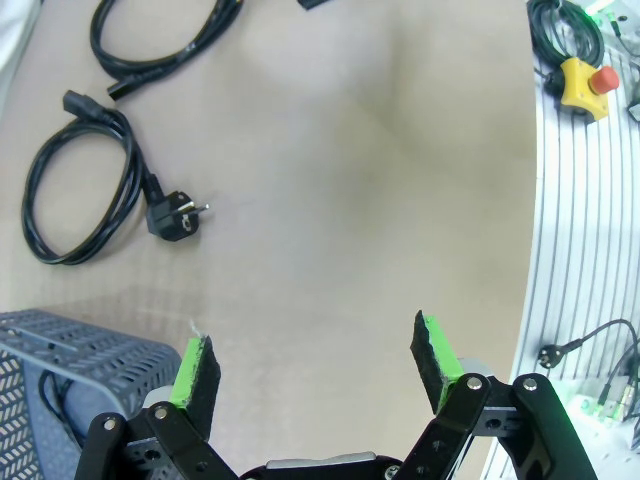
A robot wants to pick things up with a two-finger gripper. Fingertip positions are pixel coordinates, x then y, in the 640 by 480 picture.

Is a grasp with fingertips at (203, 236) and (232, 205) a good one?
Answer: No

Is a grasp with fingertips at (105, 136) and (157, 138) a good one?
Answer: No

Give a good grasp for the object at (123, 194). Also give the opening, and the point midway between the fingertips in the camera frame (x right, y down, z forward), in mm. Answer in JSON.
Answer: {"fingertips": [[96, 210], [129, 251]], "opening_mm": 53, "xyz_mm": [-187, -13, 289]}

